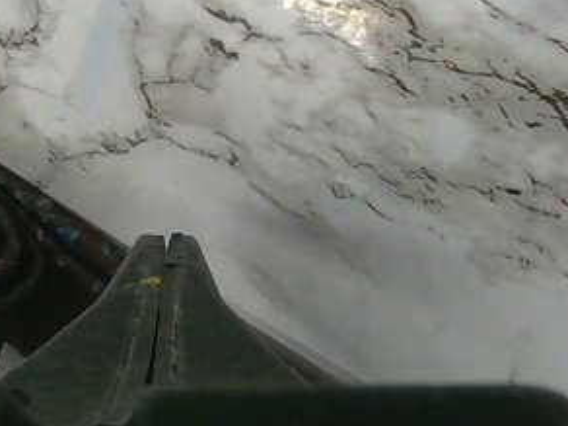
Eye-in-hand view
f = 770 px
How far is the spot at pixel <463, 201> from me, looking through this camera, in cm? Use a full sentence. The spot at pixel <463, 201> appears at a camera distance of 14.7 cm.
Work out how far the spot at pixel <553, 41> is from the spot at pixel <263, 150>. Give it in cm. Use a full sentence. The distance of the spot at pixel <553, 41> from the spot at pixel <263, 150> is about 5.9 cm.
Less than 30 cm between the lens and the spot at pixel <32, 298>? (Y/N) Y
